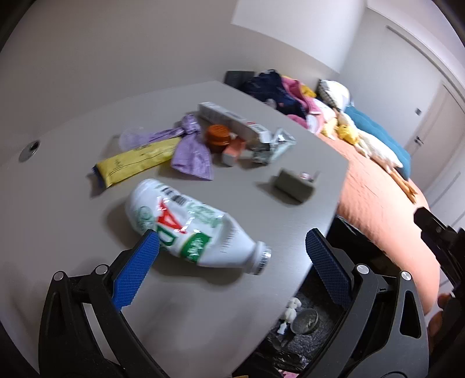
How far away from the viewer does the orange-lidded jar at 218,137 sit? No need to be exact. 26 cm
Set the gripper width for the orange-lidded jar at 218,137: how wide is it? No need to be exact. 4 cm
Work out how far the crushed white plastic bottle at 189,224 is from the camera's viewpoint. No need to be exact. 15 cm
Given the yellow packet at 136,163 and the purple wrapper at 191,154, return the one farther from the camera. the purple wrapper
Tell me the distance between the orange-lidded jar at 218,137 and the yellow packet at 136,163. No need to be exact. 12 cm
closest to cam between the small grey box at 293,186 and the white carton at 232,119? the small grey box
